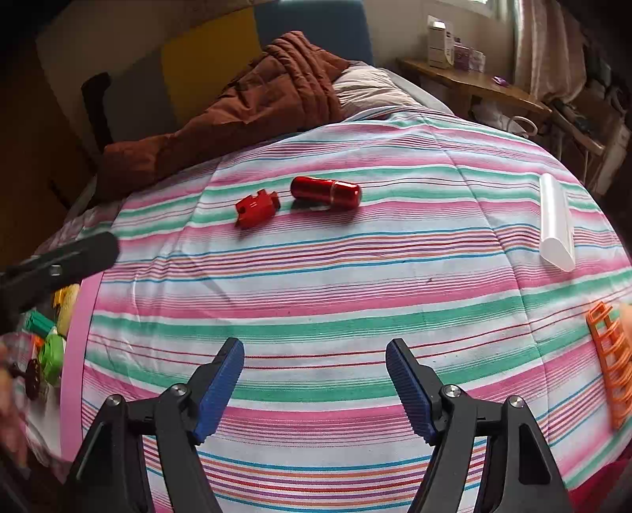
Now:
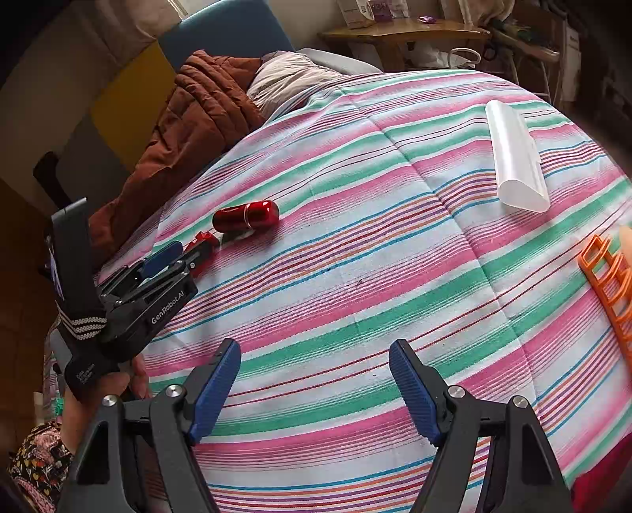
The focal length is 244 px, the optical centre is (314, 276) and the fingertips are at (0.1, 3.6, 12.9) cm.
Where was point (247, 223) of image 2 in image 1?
[331, 197]
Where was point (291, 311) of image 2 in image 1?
[361, 287]
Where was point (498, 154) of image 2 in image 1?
[545, 217]
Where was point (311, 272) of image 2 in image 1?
[386, 259]
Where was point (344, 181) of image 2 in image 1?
[422, 195]
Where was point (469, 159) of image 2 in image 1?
[521, 213]
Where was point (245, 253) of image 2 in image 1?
[316, 223]
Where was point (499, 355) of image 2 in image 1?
[527, 367]
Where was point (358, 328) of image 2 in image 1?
[424, 317]
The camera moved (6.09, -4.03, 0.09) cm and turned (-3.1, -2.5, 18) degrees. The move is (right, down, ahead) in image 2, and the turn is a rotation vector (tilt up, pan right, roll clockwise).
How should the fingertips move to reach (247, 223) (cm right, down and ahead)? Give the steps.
In image 1: (331, 197)
Lens distortion: small
With the camera's turn undone = (331, 197) rotated by (3.1, 2.5, -18) degrees = (314, 179)
Shift in x = 314 - 247 = 67 px
Pixels from centre = 314 - 314 = 0 px
Depth = (focal length × move right - pixels from centre × move ahead) / shift = (244 × 6.09 - 0 × 0.09) / 67 = (1485.96 - 0) / 67 = 1485.96 / 67 = 22.2 cm
Right of the camera ≈ -6.3 cm
Down from the camera ≈ -5.0 cm
Offset = (right, down, depth) - fingertips = (-6.3, -5.0, 22.2) - (0.1, 3.6, 12.9) = (-6.4, -8.6, 9.3) cm
Would the fingertips close on that exact spot? no
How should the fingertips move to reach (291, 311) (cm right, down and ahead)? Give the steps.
In image 1: (361, 287)
Lens distortion: small
With the camera's turn undone = (361, 287) rotated by (3.1, 2.5, -18) degrees = (371, 257)
Shift in x = 371 - 291 = 80 px
Pixels from centre = 371 - 314 = 57 px
Depth = (focal length × move right - pixels from centre × move ahead) / shift = (244 × 6.09 - 57 × 0.09) / 80 = (1485.96 - 5.13) / 80 = 1480.83 / 80 = 18.5 cm
Right of the camera = (x - centre x) × depth / focal length = (291 - 314) × 18.5 / 244 = -1.7 cm
Down from the camera = (y - centre y) × depth / focal length = (311 - 276) × 18.5 / 244 = 2.7 cm
Offset = (right, down, depth) - fingertips = (-1.7, 2.7, 18.5) - (0.1, 3.6, 12.9) = (-1.8, -0.9, 5.6) cm
Would the fingertips close on that exact spot? no
